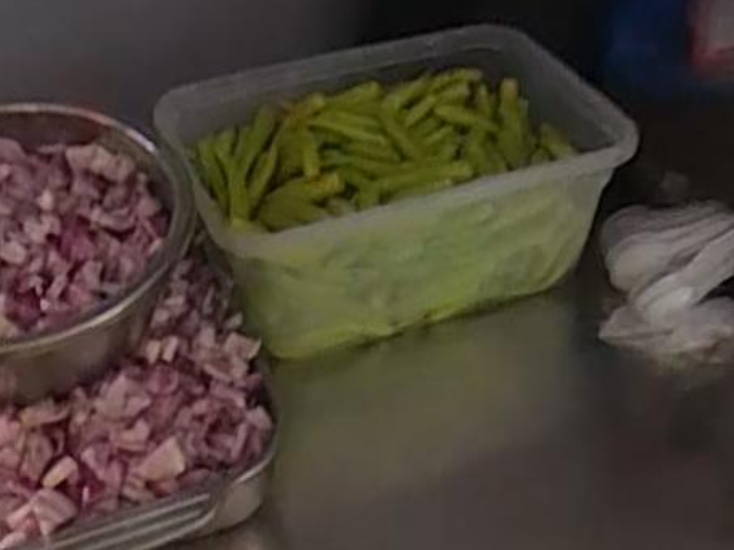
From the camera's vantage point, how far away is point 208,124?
35.82 inches

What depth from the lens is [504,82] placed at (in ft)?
3.08

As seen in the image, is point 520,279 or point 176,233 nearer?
point 176,233

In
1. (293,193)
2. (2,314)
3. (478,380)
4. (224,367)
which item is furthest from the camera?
(478,380)

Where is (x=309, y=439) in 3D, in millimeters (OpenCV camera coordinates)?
(-49, 141, 879)

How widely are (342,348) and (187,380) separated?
0.529 feet

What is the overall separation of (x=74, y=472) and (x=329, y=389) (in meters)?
0.26

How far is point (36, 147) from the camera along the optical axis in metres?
0.77

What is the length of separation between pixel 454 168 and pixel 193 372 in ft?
0.87

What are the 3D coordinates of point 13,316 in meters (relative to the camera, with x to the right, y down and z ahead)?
(-0.225, 0.026, 0.655)

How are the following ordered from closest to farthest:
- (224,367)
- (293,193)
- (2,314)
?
(2,314) → (224,367) → (293,193)

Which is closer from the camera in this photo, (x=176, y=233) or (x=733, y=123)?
(x=176, y=233)

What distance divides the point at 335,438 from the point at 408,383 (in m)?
0.08

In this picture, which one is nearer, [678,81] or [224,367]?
[224,367]

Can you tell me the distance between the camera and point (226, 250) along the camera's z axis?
29.64 inches

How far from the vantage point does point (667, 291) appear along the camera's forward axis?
871 mm

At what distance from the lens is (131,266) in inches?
26.97

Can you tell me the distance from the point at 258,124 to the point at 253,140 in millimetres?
15

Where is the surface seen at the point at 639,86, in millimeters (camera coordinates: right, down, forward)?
(233, -161, 894)

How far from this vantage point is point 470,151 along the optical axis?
89.7 centimetres

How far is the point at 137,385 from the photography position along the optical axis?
0.70 meters

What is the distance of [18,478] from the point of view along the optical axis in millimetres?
645

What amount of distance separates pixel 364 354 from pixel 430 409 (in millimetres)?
103
